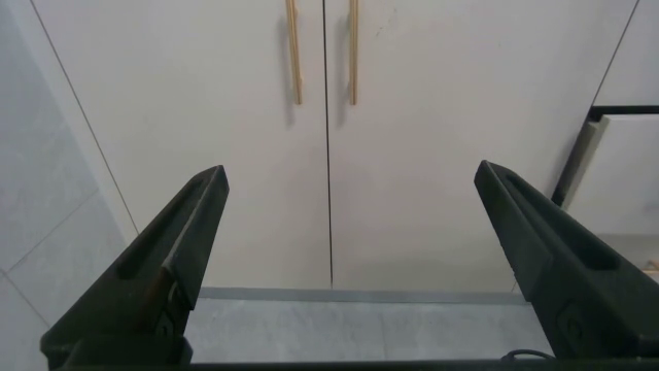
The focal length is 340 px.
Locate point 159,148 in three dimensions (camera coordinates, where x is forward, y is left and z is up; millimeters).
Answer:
(559, 286, 70)

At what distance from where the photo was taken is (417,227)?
0.640m

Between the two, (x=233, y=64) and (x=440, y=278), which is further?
(x=440, y=278)

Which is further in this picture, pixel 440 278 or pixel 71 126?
pixel 440 278

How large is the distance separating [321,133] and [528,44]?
0.313 meters

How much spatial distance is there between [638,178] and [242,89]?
67.2 cm

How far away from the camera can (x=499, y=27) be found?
1.426 ft

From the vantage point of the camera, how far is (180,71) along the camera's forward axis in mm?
484

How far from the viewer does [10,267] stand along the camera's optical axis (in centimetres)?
46.7

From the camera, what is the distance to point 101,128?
541 millimetres

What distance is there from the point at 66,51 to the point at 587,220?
906 millimetres

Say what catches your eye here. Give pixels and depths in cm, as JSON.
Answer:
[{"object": "cupboard doors", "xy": [413, 155], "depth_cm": 55.0}]

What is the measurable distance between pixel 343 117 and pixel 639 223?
592 millimetres

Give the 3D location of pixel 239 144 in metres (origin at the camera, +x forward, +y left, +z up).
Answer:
(0.550, 0.147, 0.075)

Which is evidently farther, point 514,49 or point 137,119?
point 137,119

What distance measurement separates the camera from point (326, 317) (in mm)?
812

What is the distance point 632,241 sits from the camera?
64.2 centimetres

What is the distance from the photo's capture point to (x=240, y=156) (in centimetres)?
56.3
